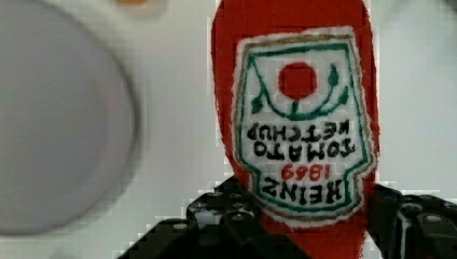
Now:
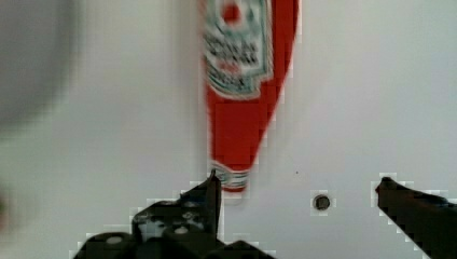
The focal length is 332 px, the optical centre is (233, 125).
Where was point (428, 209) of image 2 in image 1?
on the gripper
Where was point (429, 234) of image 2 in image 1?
on the gripper
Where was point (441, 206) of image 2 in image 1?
on the gripper
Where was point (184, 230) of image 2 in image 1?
on the gripper
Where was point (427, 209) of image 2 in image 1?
on the gripper
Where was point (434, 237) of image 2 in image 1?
on the gripper
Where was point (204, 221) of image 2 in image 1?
on the gripper
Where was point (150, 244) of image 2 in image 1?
on the gripper
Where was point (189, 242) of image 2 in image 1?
on the gripper
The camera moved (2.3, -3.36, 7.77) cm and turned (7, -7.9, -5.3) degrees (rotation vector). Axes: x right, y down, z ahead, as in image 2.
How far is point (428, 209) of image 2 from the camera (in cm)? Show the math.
In image 1: it moves with the camera, so can't triangulate
Depth by eye ≈ 12.9 cm
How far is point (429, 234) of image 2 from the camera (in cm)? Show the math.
In image 1: it moves with the camera, so can't triangulate
Depth by eye ≈ 12.8 cm
